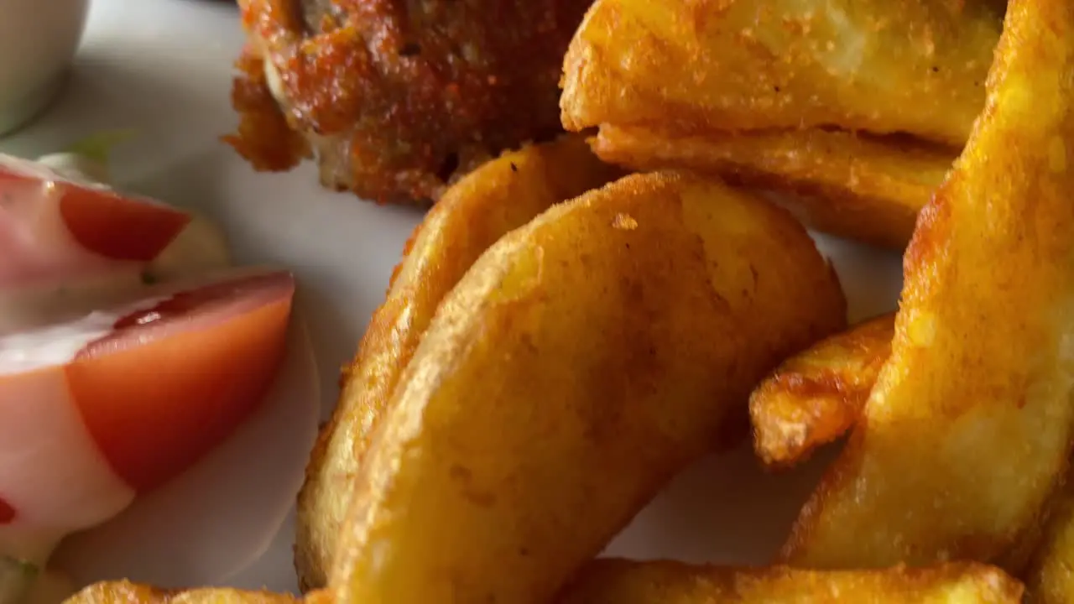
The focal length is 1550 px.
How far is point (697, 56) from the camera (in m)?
0.16
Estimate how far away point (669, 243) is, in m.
0.15
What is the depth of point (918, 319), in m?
0.15
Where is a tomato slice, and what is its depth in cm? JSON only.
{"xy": [180, 375], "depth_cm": 19.0}
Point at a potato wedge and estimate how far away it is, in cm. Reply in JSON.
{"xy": [576, 388], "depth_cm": 14.7}
